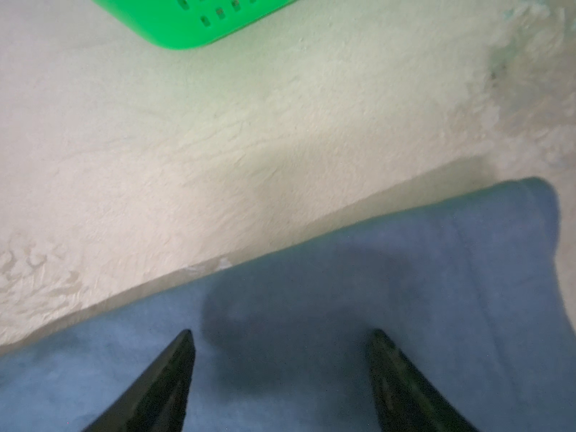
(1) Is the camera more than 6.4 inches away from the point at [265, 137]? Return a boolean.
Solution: False
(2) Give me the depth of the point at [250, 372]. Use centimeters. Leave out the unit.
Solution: 10.1
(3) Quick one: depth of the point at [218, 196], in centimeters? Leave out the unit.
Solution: 11.6
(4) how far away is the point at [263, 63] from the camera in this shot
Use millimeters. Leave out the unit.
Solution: 119
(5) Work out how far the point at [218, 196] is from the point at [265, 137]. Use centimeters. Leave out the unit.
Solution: 3.5
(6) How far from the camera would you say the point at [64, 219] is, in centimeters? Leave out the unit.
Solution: 12.8
